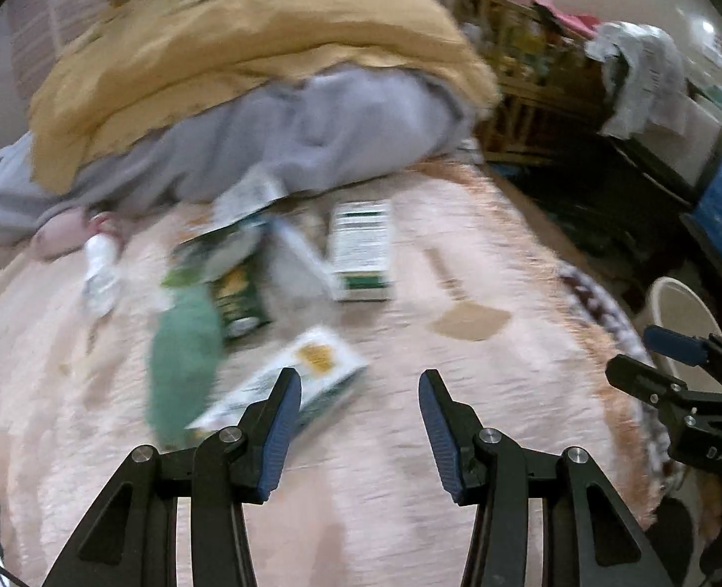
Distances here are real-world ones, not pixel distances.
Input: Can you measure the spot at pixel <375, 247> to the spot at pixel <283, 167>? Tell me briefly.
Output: Roughly 11.4 cm.
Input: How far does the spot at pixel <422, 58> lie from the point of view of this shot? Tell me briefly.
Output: 28.2 cm or so.
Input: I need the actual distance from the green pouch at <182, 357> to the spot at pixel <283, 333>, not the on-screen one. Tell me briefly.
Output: Just about 8.8 cm.
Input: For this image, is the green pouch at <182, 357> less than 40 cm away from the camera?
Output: yes
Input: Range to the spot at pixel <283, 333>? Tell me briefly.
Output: About 25.0 cm from the camera.
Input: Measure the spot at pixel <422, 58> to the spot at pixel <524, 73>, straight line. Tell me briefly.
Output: About 80.3 cm.
